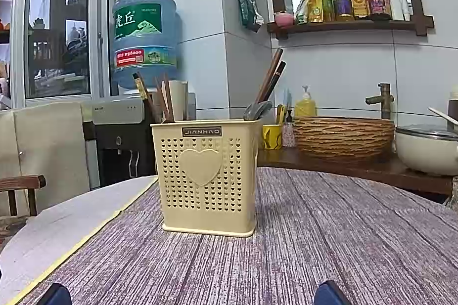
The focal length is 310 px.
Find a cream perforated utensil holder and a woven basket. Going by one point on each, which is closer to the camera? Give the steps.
Cream perforated utensil holder: at (206, 161), depth ≈ 39.4 cm
Woven basket: at (333, 138), depth ≈ 85.9 cm
Depths: 39.4 < 85.9
Closer: cream perforated utensil holder
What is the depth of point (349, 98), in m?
1.147
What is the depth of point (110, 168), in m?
1.224
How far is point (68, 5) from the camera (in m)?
1.087
